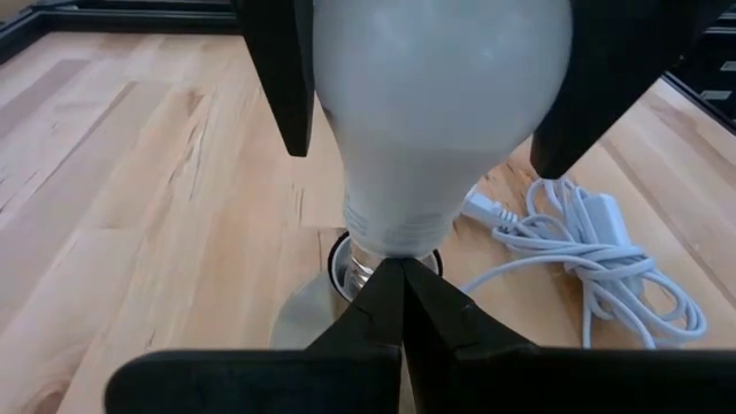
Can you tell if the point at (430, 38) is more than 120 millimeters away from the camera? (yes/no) No
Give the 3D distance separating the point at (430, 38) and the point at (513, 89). 18 millimeters
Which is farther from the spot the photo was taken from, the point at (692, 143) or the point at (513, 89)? The point at (692, 143)
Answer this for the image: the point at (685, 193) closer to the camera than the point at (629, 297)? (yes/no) No
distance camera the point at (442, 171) 79 millimeters
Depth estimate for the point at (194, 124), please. 319 millimeters
